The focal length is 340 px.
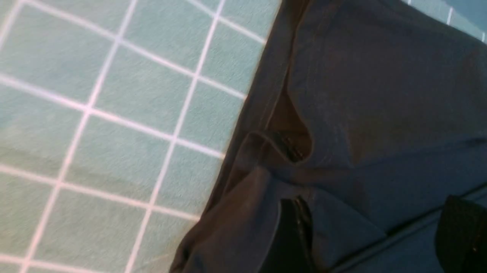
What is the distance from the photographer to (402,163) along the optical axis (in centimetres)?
25.3

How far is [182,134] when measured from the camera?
19.9 centimetres

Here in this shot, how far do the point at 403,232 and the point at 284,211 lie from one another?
18.4cm

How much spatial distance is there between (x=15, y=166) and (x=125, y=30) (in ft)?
0.293

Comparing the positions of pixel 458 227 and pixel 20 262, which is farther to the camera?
pixel 20 262

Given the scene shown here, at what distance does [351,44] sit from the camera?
246 millimetres

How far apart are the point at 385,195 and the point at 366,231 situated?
30mm

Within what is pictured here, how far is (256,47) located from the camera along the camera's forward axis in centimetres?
22.1

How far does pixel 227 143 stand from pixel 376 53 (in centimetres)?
13.4

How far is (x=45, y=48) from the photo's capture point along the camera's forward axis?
174mm

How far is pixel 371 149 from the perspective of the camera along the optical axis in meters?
0.242

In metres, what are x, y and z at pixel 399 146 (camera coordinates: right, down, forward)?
(0.113, 0.005, 0.251)

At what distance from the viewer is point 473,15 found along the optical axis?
0.303 meters

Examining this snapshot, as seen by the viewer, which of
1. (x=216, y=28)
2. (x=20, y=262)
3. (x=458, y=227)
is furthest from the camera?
(x=216, y=28)

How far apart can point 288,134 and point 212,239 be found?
0.081 m

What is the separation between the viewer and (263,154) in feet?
0.707

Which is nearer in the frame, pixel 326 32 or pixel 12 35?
pixel 12 35

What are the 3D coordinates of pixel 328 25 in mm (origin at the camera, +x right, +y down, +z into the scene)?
(58, -80, 238)

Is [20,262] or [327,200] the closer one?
[20,262]

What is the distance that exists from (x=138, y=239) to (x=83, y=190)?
0.130ft

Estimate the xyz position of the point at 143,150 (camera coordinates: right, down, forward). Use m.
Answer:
(-0.056, 0.006, 0.190)

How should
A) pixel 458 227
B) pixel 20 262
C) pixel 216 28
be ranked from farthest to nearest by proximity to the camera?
pixel 216 28
pixel 20 262
pixel 458 227

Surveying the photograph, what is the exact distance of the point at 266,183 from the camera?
0.678 feet
